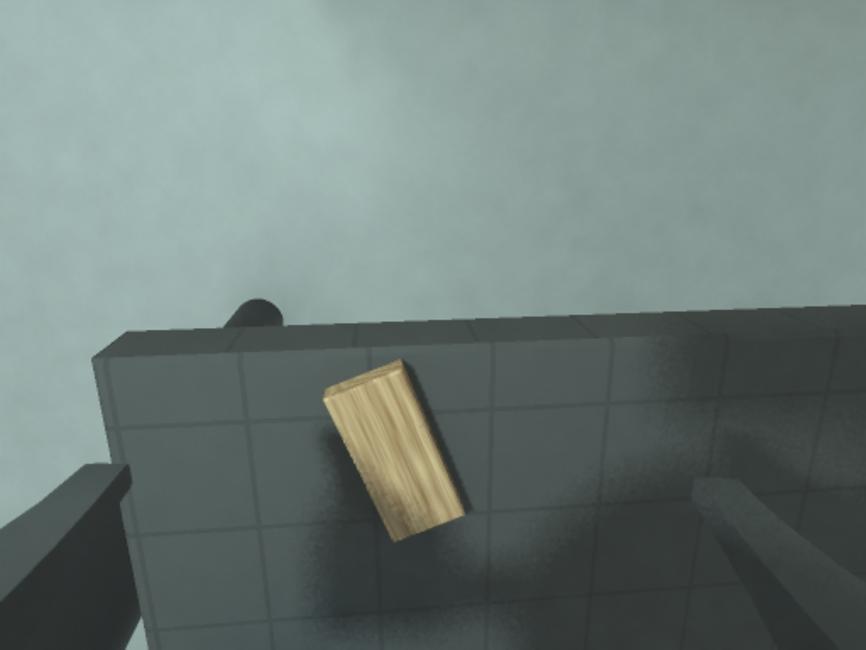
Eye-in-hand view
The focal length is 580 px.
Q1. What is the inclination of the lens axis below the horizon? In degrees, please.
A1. 72

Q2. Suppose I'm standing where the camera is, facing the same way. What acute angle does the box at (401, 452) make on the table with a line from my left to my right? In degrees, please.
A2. 69

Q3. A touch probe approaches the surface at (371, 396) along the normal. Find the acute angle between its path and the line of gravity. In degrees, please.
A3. 0

